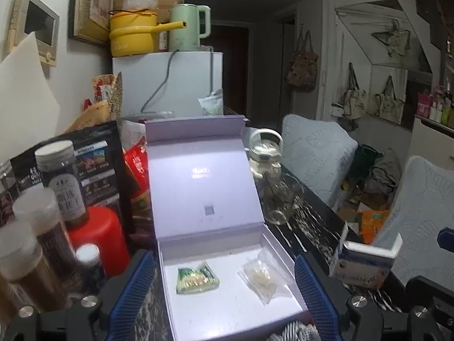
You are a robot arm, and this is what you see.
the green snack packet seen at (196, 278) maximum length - 2.8 in
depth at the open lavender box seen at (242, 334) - 10.8 in
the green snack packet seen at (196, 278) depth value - 16.0 in
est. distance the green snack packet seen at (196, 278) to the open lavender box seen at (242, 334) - 6.1 in
